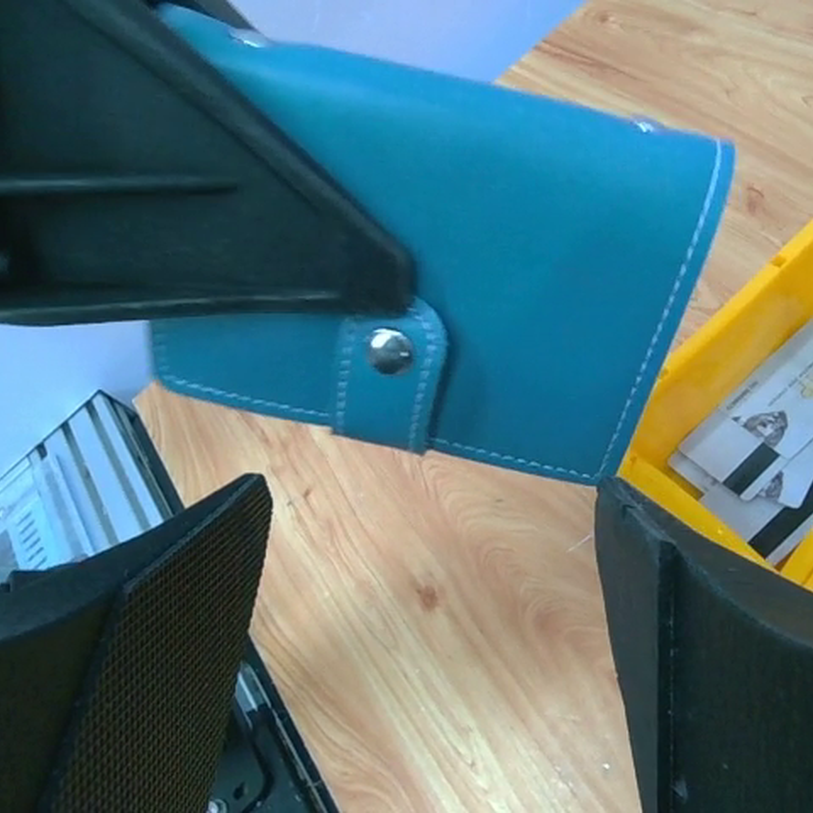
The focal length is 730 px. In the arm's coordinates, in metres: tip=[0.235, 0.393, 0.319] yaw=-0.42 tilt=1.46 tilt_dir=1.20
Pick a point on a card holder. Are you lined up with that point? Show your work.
Card holder: at (549, 202)
Going straight down, the gripper lands at: (649, 729)
Error right in the image ≈ 0.037 m, after correcting for the viewing angle (in raw pixels, the point is left of the landing spot)
Error up in the image ≈ 0.032 m
Image right, in the arm's axes = (cos(yaw), sin(yaw)) = (cos(-0.42), sin(-0.42)) = (0.913, -0.408)
Image up, in the arm's axes = (-sin(yaw), cos(yaw)) = (0.408, 0.913)
Move = error right · image right + error up · image up = 0.037 · (0.913, -0.408) + 0.032 · (0.408, 0.913) = (0.047, 0.014) m
Target = tip + move = (0.235, 0.393) + (0.047, 0.014) = (0.282, 0.407) m
Distance to move = √(0.047² + 0.014²) = 0.049 m
Lined up (within 0.02 m)? 0.049 ≥ 0.02, so no
